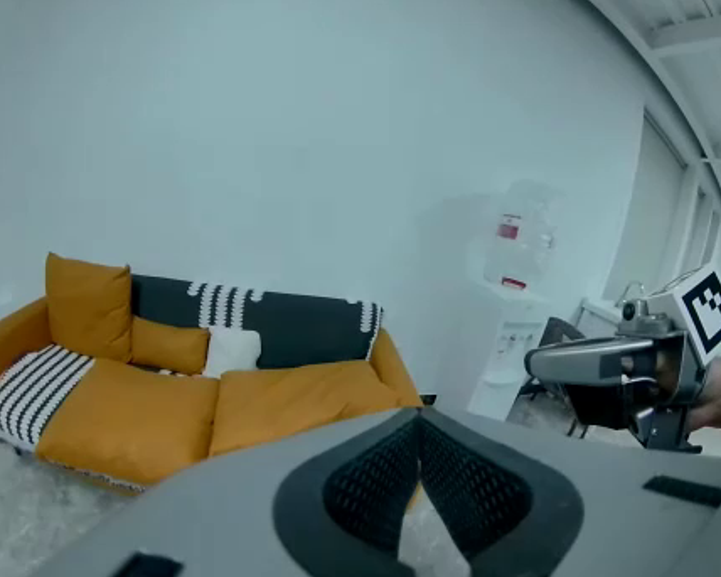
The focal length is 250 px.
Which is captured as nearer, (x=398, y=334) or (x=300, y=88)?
(x=300, y=88)

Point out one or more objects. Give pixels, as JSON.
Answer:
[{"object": "sofa", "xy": [182, 390]}]

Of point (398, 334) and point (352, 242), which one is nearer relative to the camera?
point (352, 242)

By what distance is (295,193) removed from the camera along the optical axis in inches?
38.70

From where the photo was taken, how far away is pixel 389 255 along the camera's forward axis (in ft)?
3.62

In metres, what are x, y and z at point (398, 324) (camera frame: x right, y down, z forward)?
(0.181, 0.178, 1.220)

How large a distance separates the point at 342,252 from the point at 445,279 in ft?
1.65

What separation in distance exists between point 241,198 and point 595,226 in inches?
77.86

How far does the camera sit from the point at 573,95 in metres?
0.90

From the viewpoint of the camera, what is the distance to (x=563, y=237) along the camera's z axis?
1.17 metres

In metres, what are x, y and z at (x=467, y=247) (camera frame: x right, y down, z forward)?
(0.507, -0.199, 1.131)

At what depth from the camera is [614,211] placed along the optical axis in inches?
45.70

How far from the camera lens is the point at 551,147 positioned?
997 millimetres

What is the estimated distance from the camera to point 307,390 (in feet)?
2.26

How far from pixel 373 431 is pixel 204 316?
3.656ft

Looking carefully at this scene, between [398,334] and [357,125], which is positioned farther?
[398,334]

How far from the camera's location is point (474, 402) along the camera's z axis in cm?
103.4

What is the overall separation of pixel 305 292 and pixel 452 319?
733mm
